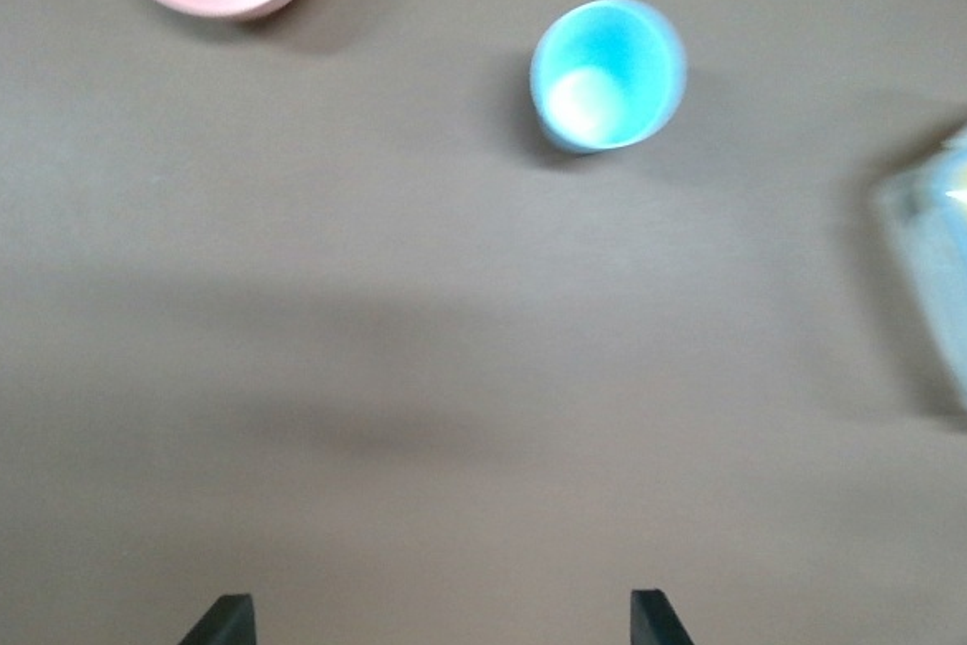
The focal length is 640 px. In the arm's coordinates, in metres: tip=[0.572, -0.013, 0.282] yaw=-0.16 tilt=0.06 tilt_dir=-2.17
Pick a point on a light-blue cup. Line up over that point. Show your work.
Light-blue cup: pixel (609, 58)
Going straight down, the gripper lands at: (479, 379)
Error right in the image ≈ 0.086 m
Error up in the image ≈ 0.209 m
Image right, in the arm's axes = (cos(yaw), sin(yaw)) = (cos(-0.16), sin(-0.16)) = (0.987, -0.159)
Image up, in the arm's axes = (-sin(yaw), cos(yaw)) = (0.159, 0.987)
Move = error right · image right + error up · image up = 0.086 · (0.987, -0.159) + 0.209 · (0.159, 0.987) = (0.118, 0.193) m
Goal = tip + move = (0.572, -0.013) + (0.118, 0.193) = (0.690, 0.180) m
Distance to move = √(0.118² + 0.193²) = 0.226 m
Lined up before moving (within 0.02 m)? 0.226 ≥ 0.02, so no
